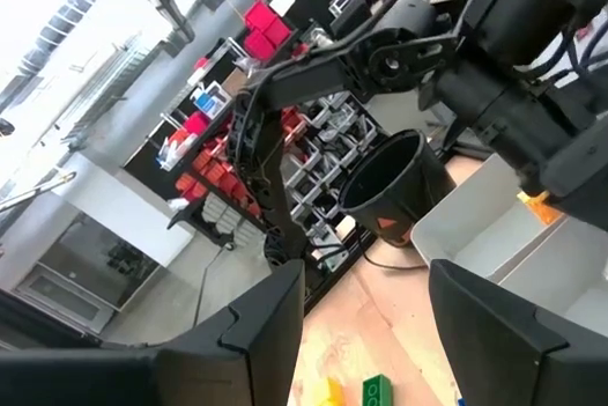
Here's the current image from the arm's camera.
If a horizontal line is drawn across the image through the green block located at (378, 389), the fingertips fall above it.
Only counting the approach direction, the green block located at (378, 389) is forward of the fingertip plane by 25.4 cm.
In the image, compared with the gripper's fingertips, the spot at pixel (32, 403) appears lower.
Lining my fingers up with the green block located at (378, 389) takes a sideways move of 4.8 cm to the right.
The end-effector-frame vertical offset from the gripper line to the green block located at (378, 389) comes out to 30.8 cm down.
